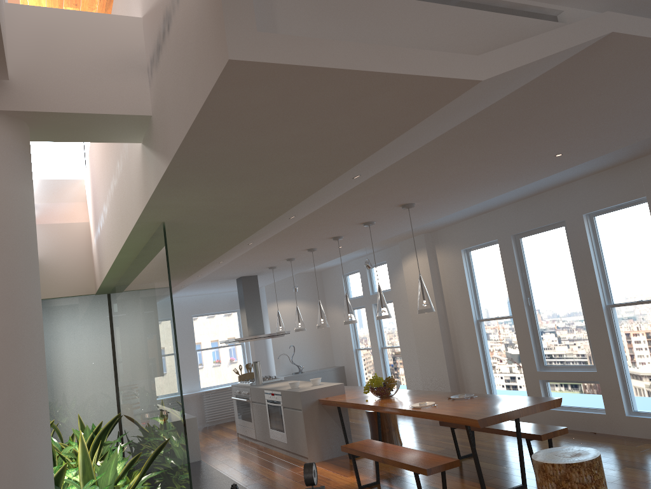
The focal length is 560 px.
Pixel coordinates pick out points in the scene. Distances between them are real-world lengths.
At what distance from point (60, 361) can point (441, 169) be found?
4588 millimetres

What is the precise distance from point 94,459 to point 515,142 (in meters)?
3.53

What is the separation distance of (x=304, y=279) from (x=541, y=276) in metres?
5.88

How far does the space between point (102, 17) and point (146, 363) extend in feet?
8.30

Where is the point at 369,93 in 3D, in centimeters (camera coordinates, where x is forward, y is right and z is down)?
(186, 15, -50)

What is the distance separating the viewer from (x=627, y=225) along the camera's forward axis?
18.9 ft

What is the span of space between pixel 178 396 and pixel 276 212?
3.96 feet

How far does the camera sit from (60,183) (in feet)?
21.4

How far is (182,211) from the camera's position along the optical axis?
3.07 m

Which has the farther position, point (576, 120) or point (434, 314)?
point (434, 314)

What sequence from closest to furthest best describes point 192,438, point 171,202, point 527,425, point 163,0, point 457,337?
point 163,0
point 171,202
point 527,425
point 192,438
point 457,337

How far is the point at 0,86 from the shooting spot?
228 centimetres

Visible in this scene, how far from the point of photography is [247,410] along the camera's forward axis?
8576mm

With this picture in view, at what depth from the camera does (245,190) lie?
2.83 m

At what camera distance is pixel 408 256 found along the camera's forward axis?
8.85 m

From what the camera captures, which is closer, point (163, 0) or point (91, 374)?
point (163, 0)

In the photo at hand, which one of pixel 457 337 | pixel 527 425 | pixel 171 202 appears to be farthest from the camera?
pixel 457 337

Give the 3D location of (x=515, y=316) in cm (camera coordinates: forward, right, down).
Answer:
(707, 238, 90)

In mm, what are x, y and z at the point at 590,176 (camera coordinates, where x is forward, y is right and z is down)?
(5979, 2808, -718)

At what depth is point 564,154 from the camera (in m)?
4.13

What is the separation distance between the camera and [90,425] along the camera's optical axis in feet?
20.0

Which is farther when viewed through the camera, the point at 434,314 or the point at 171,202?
the point at 434,314

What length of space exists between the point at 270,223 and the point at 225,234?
36cm
